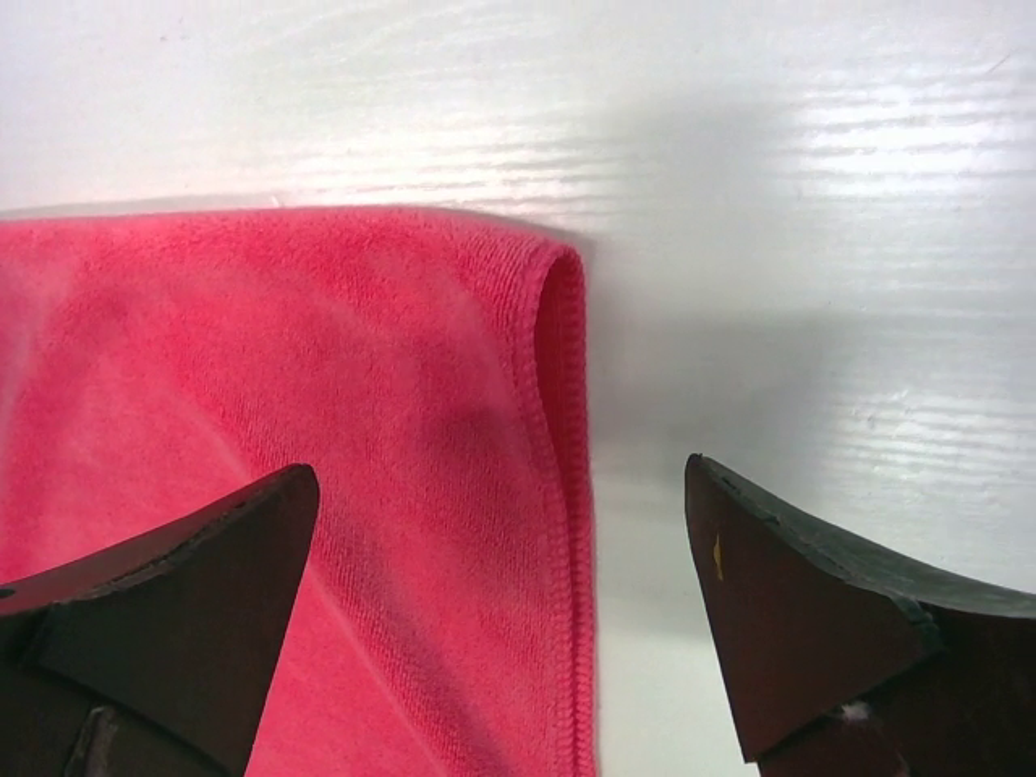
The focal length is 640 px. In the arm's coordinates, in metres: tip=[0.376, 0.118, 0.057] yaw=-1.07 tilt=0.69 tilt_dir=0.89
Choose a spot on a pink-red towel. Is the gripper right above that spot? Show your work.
Pink-red towel: pixel (394, 348)
Spot straight below the gripper: (525, 447)
Gap right in the picture ≈ -0.038 m
Gap up in the picture ≈ 0.024 m
Picture right, in the arm's axes = (cos(yaw), sin(yaw)) = (cos(-1.07), sin(-1.07)) = (0.480, -0.877)
Picture up, in the arm's axes = (-sin(yaw), cos(yaw)) = (0.877, 0.480)
Move = gap right × picture right + gap up × picture up = -0.038 × (0.480, -0.877) + 0.024 × (0.877, 0.480) = (0.003, 0.045) m
Goal = tip + move = (0.376, 0.118) + (0.003, 0.045) = (0.379, 0.163) m
Distance to move = √(0.003² + 0.045²) = 0.045 m
Lined up (within 0.02 m)? 0.045 ≥ 0.02, so no
